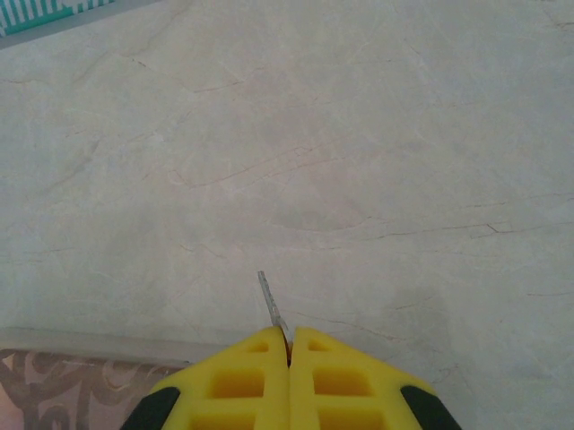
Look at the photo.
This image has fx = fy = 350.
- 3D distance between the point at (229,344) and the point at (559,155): 18.3 cm
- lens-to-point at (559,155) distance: 15.8 cm
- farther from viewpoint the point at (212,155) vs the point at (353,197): the point at (212,155)
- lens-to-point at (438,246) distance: 16.5 cm
